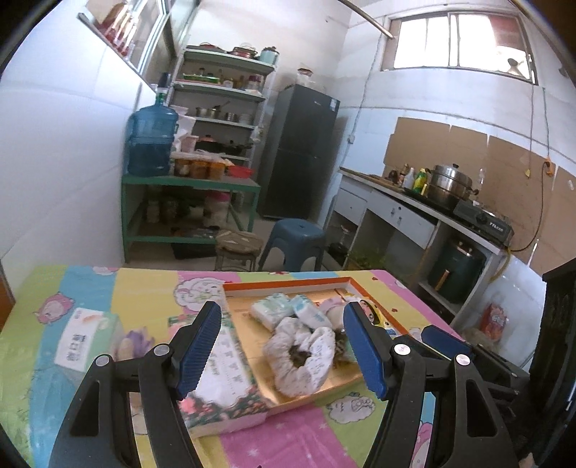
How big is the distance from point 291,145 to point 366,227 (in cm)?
126.7

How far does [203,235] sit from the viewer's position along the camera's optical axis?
4.711 feet

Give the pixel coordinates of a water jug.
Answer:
(151, 140)

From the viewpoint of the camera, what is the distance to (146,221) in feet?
5.209

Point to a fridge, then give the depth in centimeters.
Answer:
(299,151), 218.9 centimeters

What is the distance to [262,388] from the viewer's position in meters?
0.238

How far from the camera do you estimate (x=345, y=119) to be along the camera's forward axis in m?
2.225

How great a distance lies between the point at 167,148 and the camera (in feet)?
3.385

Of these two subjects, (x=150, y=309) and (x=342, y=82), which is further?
(x=342, y=82)

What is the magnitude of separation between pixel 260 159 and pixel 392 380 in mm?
2689

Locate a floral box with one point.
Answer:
(223,378)

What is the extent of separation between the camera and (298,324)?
28.8 centimetres

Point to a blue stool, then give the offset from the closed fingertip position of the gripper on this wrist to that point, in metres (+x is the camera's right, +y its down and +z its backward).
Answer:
[293, 238], offset (0.052, -0.079, -1.065)

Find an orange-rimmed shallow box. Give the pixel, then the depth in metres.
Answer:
(288, 286), 0.436 metres

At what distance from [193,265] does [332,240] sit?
1052 millimetres

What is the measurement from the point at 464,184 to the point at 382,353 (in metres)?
1.239

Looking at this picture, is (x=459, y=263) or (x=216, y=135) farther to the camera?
(x=216, y=135)

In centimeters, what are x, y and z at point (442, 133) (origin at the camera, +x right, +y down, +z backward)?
(120.4, -85.9, -121.5)

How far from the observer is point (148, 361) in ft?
0.206

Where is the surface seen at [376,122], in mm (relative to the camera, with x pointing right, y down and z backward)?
(917, -1228, -1824)

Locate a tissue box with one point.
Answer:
(85, 342)

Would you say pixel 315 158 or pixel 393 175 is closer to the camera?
pixel 393 175

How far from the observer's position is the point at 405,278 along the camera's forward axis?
120.0 centimetres
